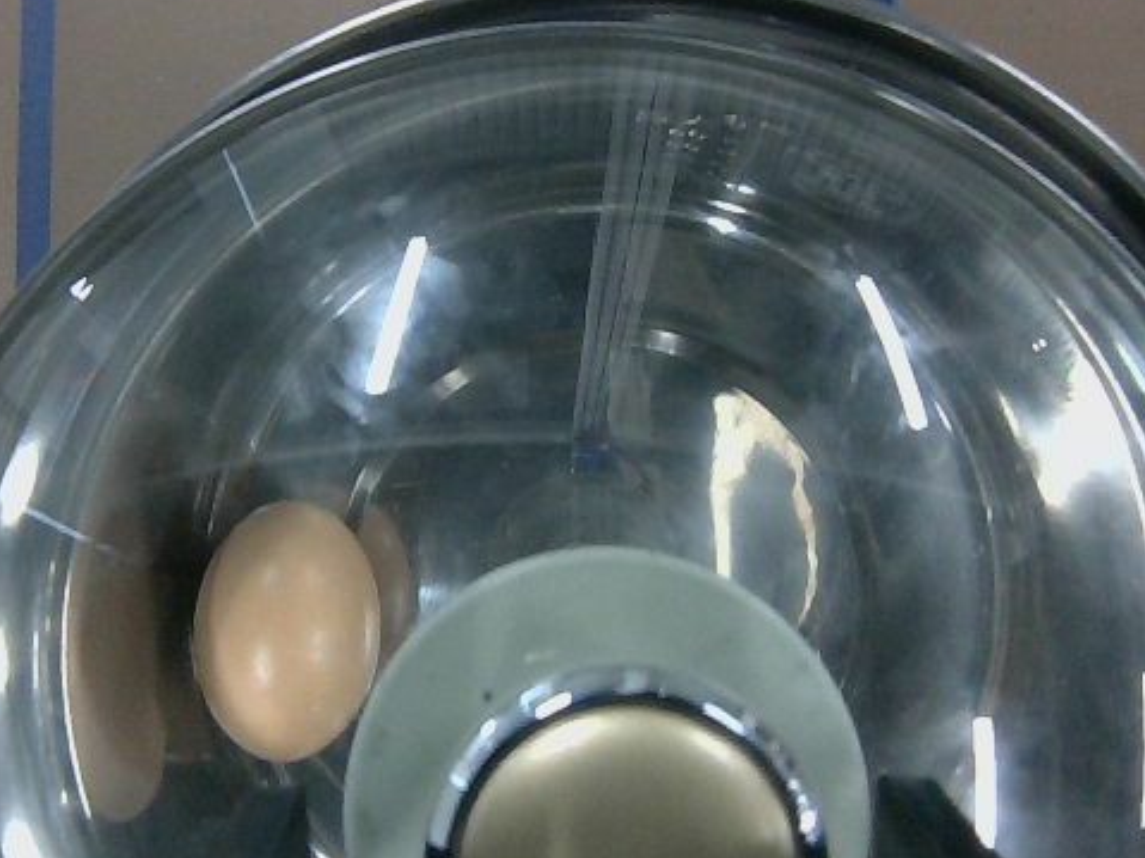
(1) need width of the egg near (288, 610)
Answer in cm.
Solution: approx. 4.0 cm
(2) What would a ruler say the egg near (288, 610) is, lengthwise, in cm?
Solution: approx. 5.8 cm
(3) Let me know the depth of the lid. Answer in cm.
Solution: approx. 25.8 cm
